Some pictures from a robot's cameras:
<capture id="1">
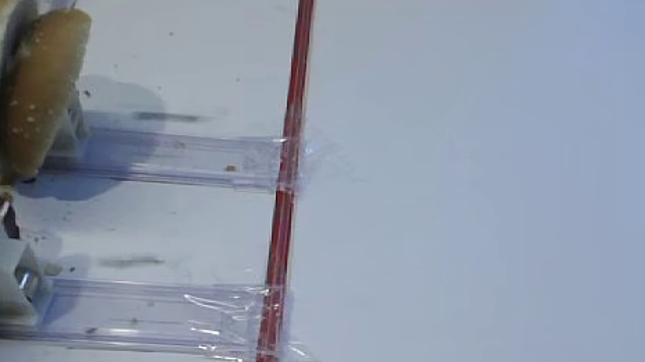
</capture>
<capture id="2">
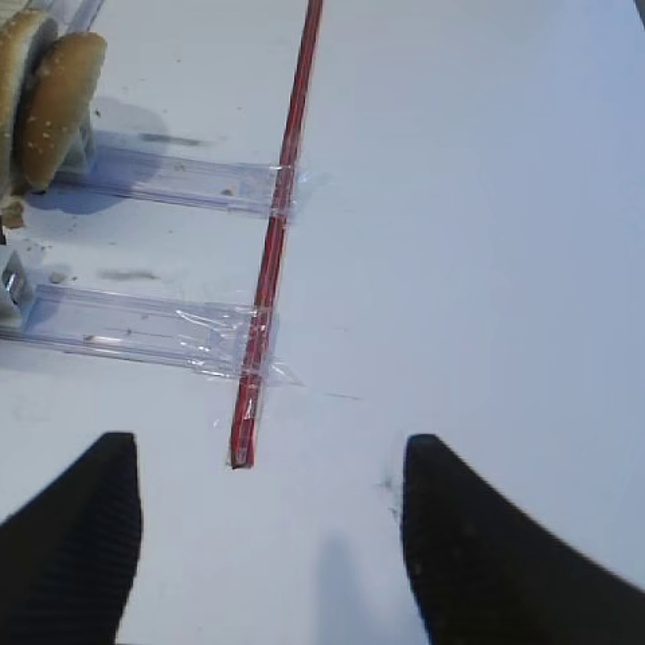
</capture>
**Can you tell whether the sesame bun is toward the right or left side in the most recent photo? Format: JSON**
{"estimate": "left"}

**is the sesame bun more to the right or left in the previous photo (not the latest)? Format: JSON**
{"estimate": "left"}

